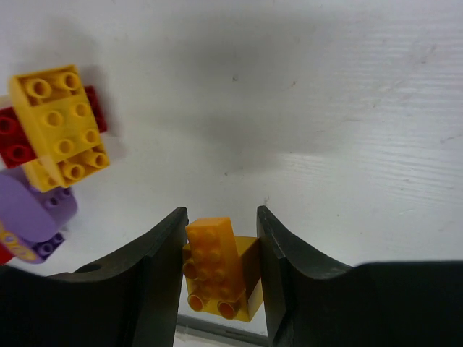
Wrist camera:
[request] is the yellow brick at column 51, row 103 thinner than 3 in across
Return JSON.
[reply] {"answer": true}
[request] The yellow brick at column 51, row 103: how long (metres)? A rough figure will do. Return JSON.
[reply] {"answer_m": 0.06}
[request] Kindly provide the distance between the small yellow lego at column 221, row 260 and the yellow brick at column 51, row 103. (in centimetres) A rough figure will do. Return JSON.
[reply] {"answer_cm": 12}
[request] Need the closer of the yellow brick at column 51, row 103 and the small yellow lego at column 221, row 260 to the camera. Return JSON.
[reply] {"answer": "small yellow lego"}
